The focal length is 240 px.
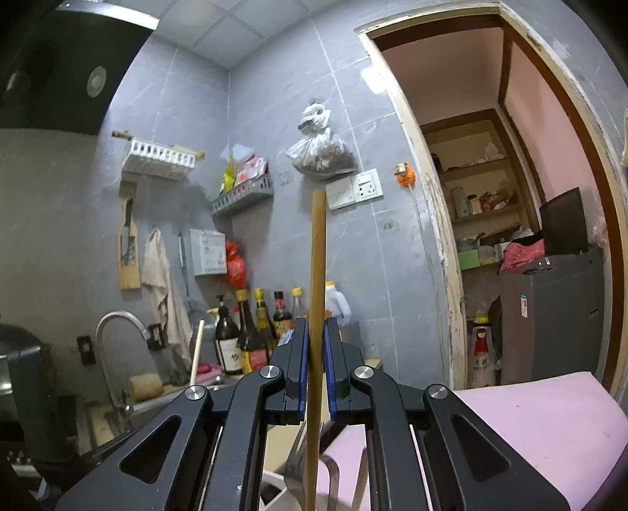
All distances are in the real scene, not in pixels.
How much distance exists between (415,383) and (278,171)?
85.4 centimetres

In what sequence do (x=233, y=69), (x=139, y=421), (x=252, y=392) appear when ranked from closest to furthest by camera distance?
1. (x=252, y=392)
2. (x=139, y=421)
3. (x=233, y=69)

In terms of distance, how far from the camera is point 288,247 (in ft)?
2.725

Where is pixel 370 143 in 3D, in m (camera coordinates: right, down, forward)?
(0.181, -0.366, 0.664)

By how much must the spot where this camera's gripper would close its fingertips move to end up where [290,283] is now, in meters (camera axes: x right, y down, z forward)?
(-0.074, 0.035, 0.699)

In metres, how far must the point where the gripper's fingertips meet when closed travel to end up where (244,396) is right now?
0.067

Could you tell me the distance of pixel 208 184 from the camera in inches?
35.50

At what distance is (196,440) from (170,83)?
50.07 inches

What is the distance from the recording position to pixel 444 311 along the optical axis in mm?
570

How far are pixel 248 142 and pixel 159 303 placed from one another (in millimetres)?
751

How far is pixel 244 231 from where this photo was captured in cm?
94.8

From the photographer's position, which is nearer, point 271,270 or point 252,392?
point 252,392

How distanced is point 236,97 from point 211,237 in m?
0.815

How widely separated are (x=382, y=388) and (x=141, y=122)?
1.050 metres

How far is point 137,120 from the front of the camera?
2.032 ft

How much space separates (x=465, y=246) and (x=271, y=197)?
1.454 metres

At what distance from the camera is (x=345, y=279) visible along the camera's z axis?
28.27 inches

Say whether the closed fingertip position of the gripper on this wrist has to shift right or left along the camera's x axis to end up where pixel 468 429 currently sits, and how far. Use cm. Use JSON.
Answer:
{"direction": "right", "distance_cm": 4.5}

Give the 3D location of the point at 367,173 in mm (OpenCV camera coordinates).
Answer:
(166, -261, 667)

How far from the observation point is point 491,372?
1.132 metres

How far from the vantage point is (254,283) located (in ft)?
3.023

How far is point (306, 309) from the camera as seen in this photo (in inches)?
30.59

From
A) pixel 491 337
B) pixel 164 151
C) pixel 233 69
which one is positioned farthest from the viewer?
pixel 491 337

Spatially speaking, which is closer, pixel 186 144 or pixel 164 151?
pixel 164 151

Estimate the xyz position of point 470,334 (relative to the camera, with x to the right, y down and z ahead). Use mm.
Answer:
(1135, 511, 1394)

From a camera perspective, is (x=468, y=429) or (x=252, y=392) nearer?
(x=468, y=429)

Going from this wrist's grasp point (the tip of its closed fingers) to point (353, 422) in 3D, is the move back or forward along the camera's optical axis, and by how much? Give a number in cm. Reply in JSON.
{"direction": "back", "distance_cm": 6.2}
